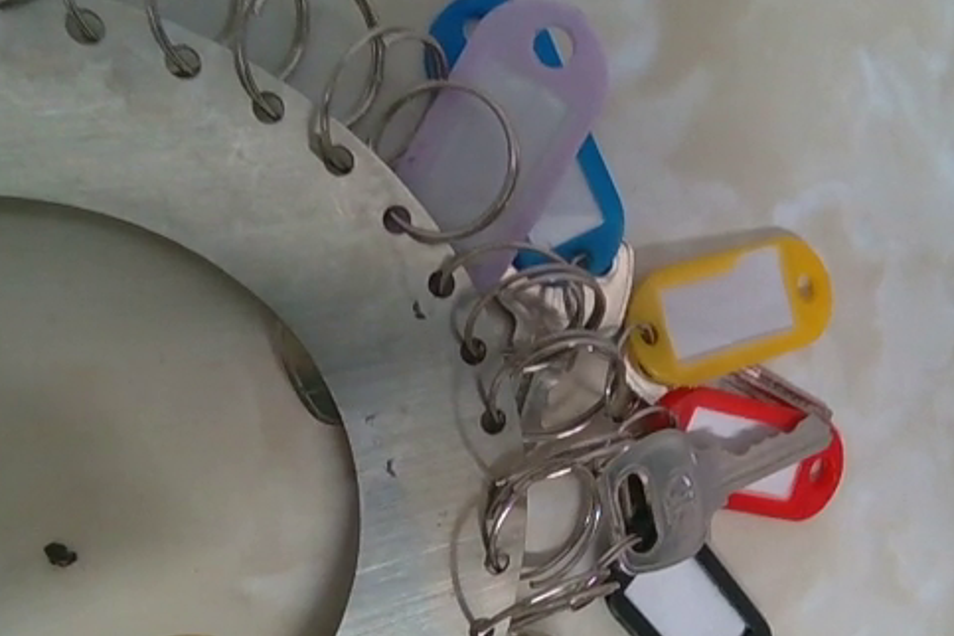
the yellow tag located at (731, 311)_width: 0.022 m.
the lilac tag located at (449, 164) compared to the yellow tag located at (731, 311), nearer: The lilac tag.
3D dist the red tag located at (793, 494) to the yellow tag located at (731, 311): 0.040 m.
